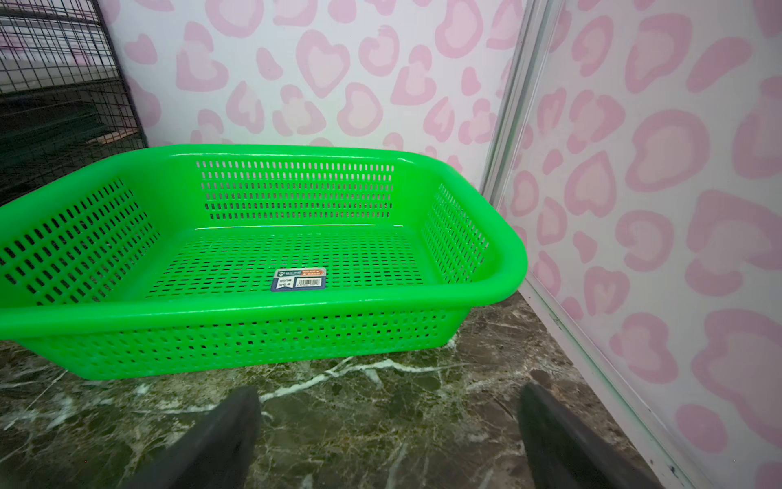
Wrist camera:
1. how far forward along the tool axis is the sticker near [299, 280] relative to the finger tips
18.2 centimeters.
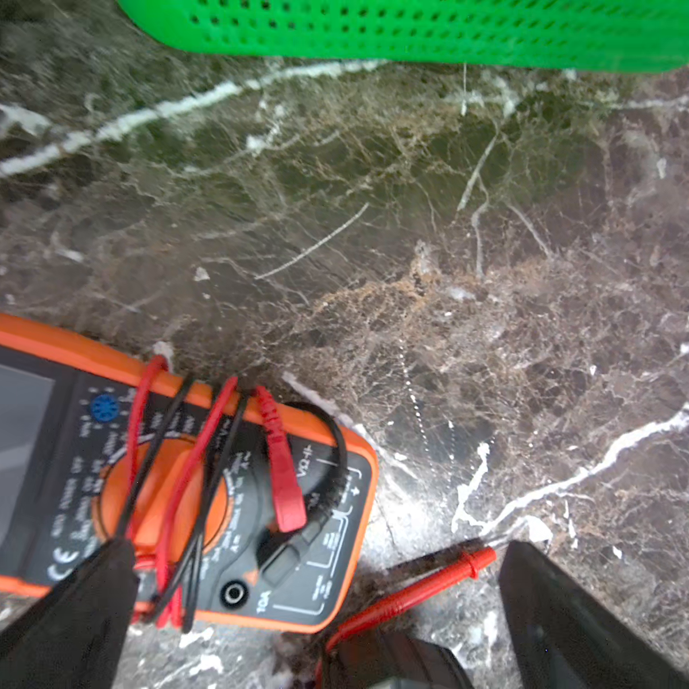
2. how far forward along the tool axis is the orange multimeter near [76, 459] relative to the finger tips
3.9 centimeters.
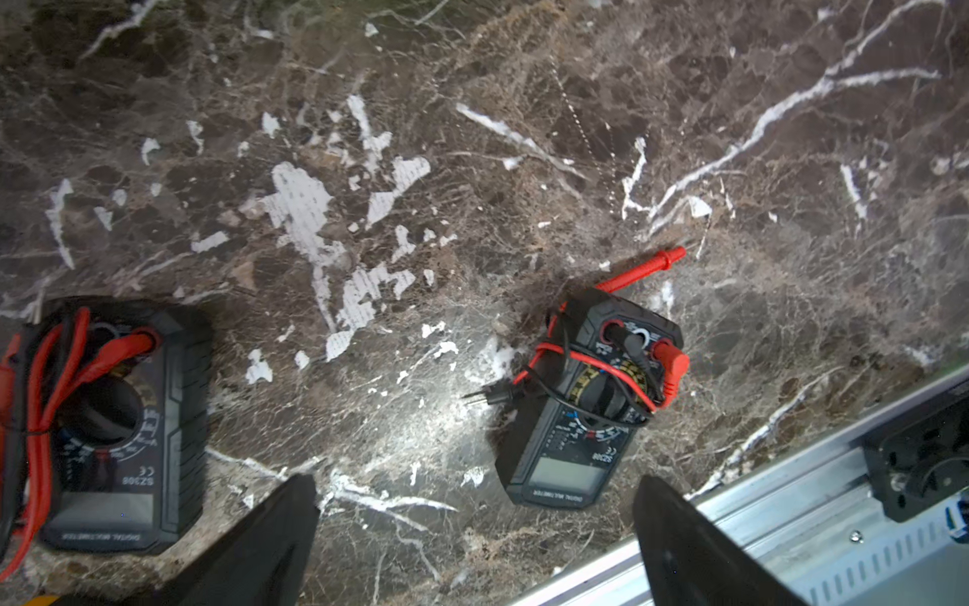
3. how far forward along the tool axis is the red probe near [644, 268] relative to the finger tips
12.9 centimeters.
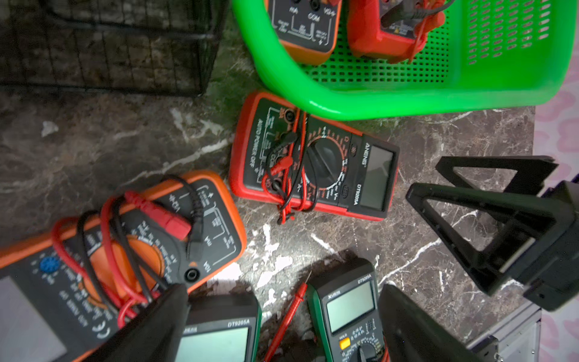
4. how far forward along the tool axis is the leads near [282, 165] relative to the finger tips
8.7 centimeters.
